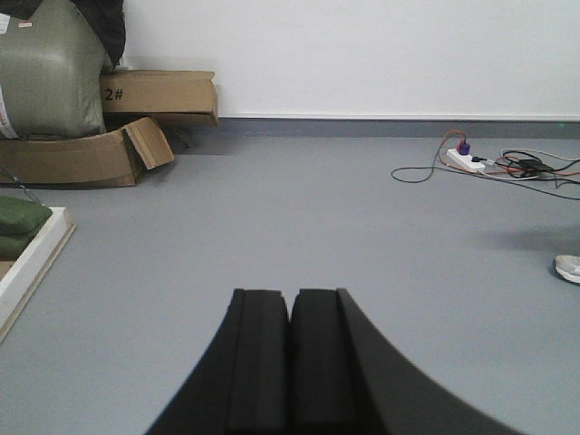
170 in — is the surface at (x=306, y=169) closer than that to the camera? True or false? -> True
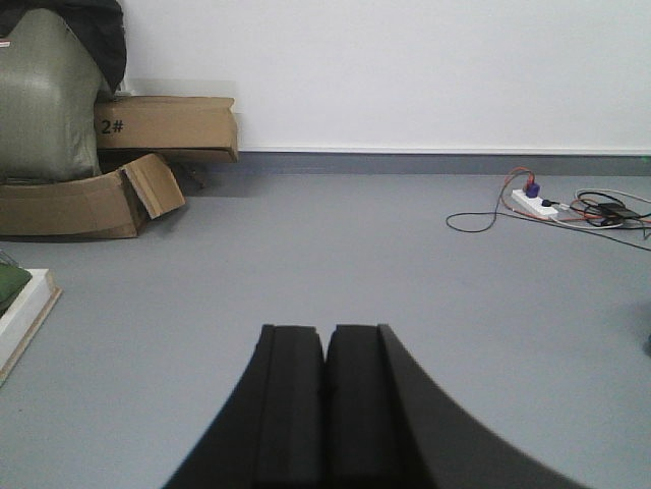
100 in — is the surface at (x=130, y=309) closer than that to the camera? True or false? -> True
